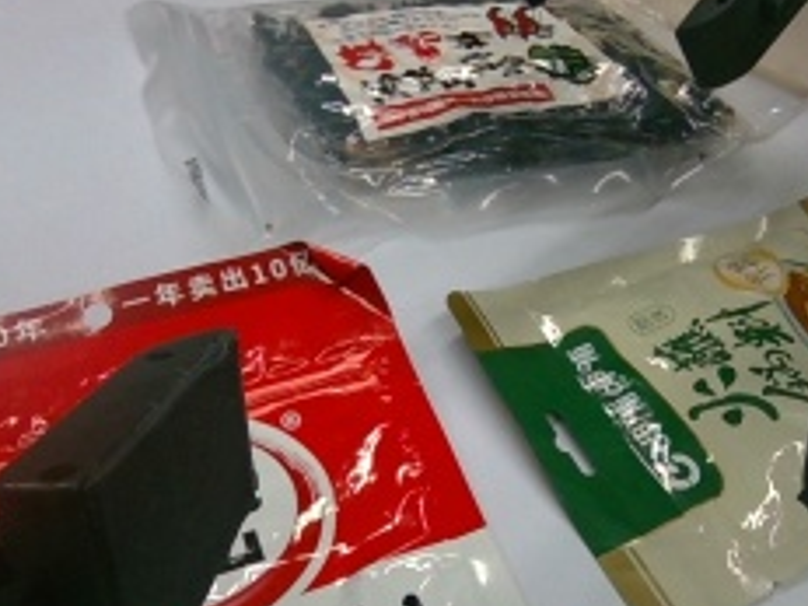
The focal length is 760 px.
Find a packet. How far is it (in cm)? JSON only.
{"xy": [424, 110], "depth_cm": 30.9}
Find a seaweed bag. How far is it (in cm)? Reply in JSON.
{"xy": [648, 352], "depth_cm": 25.3}
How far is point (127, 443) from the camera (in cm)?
7.5
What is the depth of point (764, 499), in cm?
22.3
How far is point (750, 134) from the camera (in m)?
0.341
